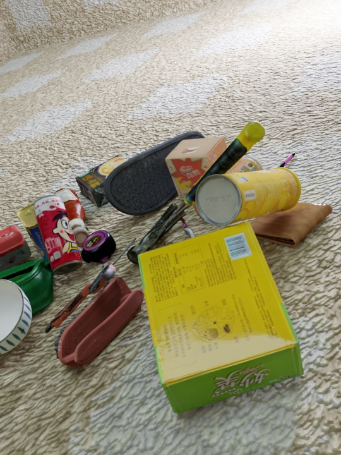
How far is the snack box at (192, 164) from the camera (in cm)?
109.8
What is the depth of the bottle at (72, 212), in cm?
114.4
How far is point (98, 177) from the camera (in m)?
1.242
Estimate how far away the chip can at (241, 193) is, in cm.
84.5
